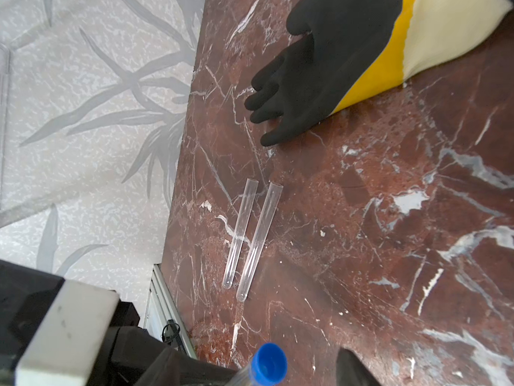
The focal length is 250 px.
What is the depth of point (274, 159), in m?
0.301
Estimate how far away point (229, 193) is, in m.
0.390
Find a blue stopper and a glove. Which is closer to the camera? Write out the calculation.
Blue stopper: at (269, 364), depth ≈ 11.8 cm
Glove: at (377, 33), depth ≈ 18.2 cm
Comparison: 11.8 < 18.2
Closer to the camera: blue stopper
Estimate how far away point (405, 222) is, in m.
0.174
